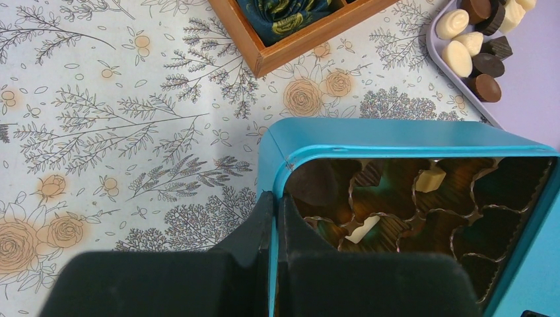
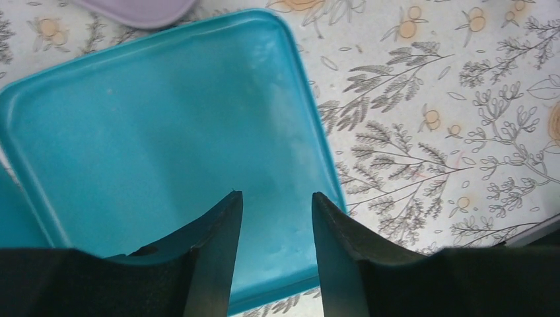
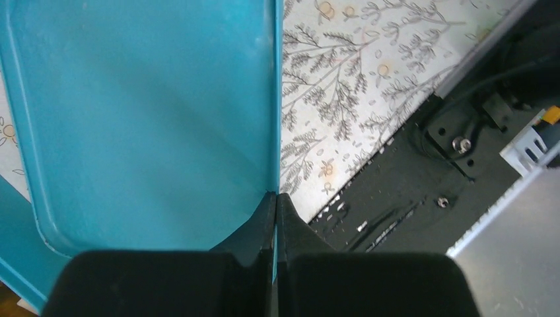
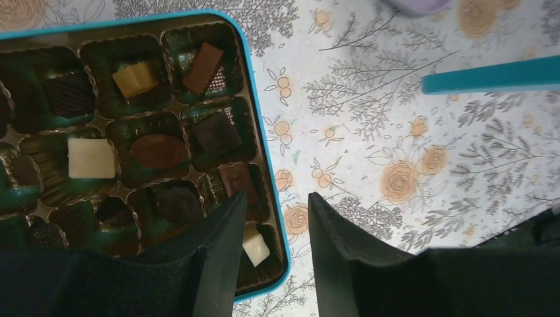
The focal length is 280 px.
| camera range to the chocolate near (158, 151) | 186 millimetres. |
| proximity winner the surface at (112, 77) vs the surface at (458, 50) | The surface at (112, 77). |
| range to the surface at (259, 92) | 226 millimetres. |
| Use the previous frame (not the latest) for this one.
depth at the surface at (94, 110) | 164 millimetres. |
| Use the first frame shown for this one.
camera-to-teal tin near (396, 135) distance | 168 millimetres. |
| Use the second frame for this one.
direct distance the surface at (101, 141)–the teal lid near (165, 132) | 40 millimetres. |
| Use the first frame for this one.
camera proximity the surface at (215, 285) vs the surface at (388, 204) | The surface at (215, 285). |
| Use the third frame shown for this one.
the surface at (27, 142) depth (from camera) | 186 millimetres. |
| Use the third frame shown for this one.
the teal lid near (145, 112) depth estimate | 155 millimetres. |
